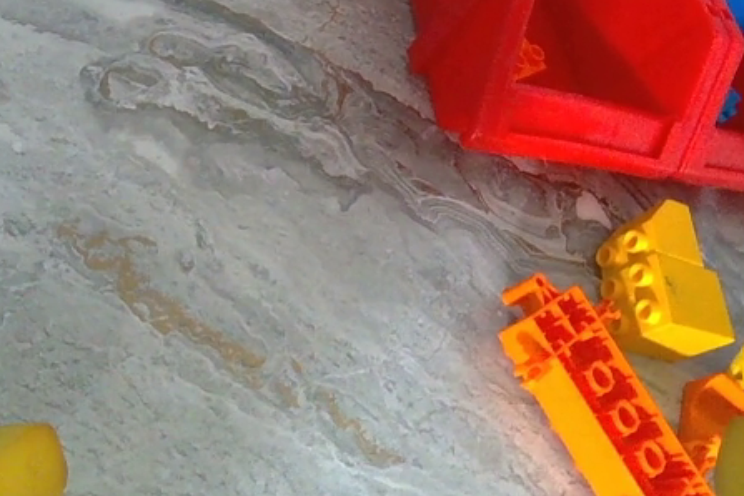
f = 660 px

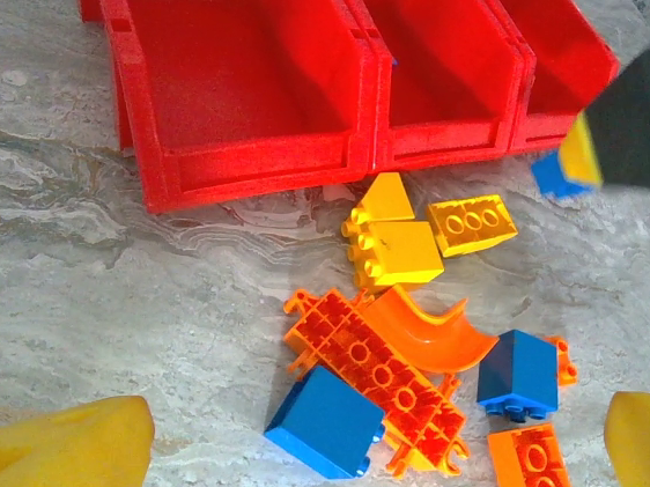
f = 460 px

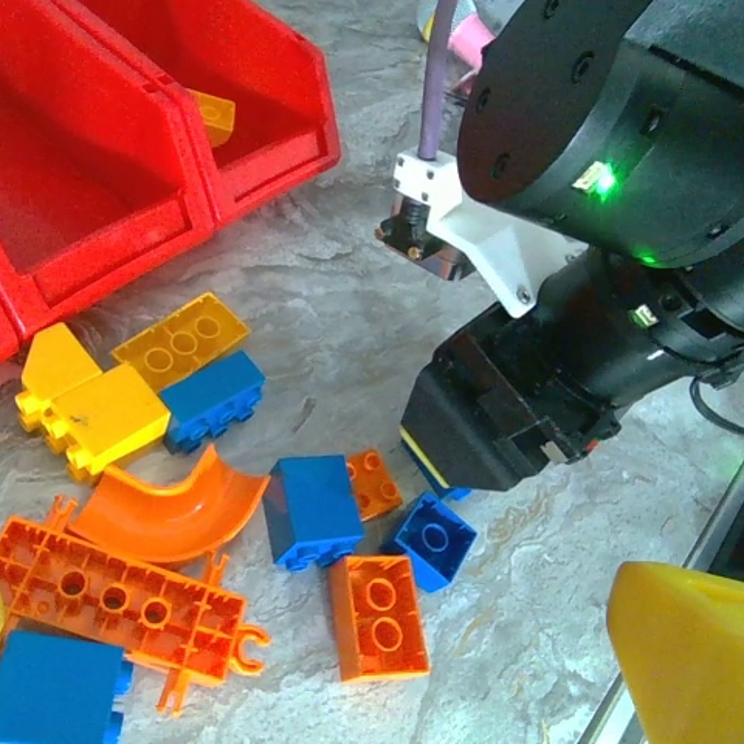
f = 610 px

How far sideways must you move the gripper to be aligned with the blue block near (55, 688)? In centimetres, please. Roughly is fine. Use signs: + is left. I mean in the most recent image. +8
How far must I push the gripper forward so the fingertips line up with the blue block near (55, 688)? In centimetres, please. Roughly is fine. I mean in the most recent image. 6
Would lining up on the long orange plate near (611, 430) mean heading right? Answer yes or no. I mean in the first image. yes
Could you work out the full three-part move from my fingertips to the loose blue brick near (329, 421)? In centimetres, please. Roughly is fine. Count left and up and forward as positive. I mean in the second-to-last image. [+2, -8, +7]
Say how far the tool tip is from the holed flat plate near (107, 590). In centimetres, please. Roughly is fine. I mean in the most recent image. 15
